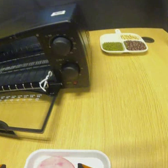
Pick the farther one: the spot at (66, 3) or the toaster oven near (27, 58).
The spot at (66, 3).
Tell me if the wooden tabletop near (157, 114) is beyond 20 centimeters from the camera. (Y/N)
Y.
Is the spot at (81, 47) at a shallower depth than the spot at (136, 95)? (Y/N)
Y.
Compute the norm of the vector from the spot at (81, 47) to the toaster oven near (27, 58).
27.0 centimeters.
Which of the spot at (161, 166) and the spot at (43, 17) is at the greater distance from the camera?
The spot at (43, 17).
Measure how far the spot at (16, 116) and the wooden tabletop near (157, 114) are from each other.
32.3 centimeters.
